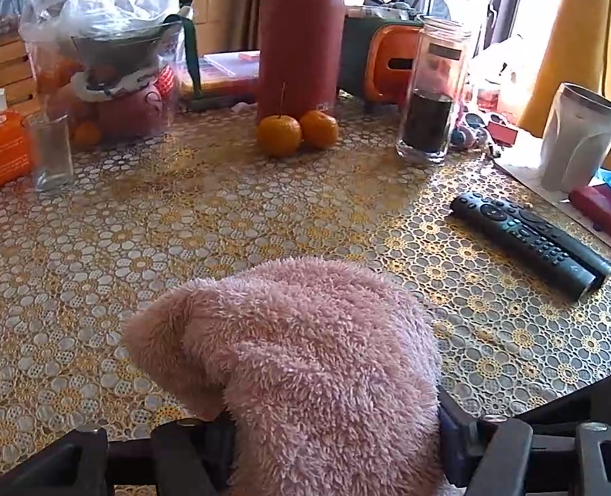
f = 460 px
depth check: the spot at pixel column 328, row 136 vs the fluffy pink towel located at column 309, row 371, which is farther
That's the spot at pixel column 328, row 136.
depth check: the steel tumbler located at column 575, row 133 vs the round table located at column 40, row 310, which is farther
That's the steel tumbler.
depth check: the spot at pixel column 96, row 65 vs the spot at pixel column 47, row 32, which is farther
That's the spot at pixel column 96, row 65.
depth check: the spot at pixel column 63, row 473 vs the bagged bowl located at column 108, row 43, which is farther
That's the bagged bowl located at column 108, row 43.
